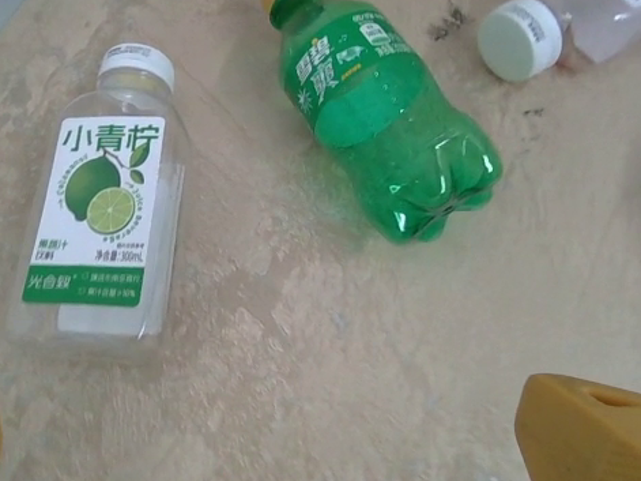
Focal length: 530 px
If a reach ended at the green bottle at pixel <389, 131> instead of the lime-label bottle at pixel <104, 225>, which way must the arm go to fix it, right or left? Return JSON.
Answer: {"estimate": "left"}
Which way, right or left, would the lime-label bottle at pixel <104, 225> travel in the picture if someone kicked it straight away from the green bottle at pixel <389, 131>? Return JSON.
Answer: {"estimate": "left"}
